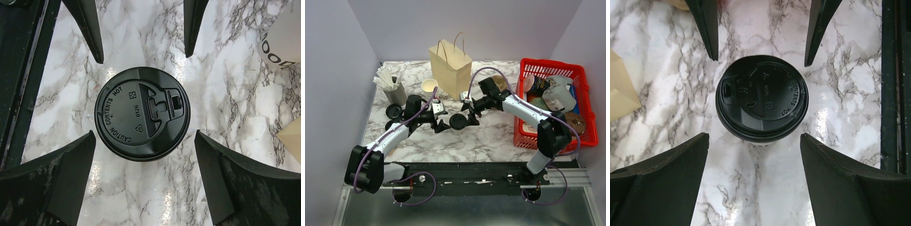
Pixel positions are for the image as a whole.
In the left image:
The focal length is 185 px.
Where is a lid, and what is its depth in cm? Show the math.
Position in the image: (142, 114)
Edges: (94, 114), (190, 114)
Apparent size = 190 − 94 = 96 px
Real size ≈ 8.6 cm
Distance = focal length × real size ÷ apparent size = 185 × 8.6 ÷ 96 = 16.6 cm
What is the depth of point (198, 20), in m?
0.138
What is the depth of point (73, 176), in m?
0.109
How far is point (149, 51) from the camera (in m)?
0.299
